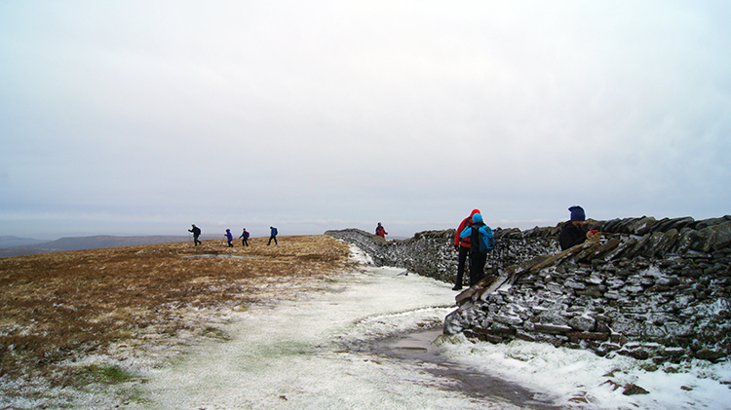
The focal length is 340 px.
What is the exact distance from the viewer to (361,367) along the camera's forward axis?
4832 mm

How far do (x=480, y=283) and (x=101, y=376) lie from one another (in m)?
6.06

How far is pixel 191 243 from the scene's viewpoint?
3080 cm

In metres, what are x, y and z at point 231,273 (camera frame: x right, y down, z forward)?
(-5.54, 2.82, 13.88)

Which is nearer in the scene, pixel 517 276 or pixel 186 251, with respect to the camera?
pixel 517 276

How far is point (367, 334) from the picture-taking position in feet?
22.4

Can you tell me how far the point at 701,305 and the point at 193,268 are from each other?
1591cm

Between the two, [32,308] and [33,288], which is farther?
[33,288]

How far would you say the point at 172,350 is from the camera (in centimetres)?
546

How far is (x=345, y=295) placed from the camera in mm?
10945

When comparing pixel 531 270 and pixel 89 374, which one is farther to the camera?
pixel 531 270

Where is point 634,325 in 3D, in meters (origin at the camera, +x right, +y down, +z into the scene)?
(3.75, 1.69, 4.69)

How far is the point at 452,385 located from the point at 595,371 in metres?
1.95

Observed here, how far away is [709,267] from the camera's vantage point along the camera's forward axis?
4.49m

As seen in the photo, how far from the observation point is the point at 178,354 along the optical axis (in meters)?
5.32

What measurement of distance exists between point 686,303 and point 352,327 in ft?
18.0

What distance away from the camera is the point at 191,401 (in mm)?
3691

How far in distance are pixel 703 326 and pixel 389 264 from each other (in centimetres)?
1731

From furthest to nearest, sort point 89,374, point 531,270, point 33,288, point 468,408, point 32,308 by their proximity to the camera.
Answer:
point 33,288 → point 32,308 → point 531,270 → point 89,374 → point 468,408

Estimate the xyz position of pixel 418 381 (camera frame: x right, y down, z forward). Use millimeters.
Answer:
(693, 2301, 4375)

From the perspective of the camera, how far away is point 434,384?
4301 millimetres

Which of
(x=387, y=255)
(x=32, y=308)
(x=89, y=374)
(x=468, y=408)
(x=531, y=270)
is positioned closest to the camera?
(x=468, y=408)

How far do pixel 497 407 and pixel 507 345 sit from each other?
2.06 metres
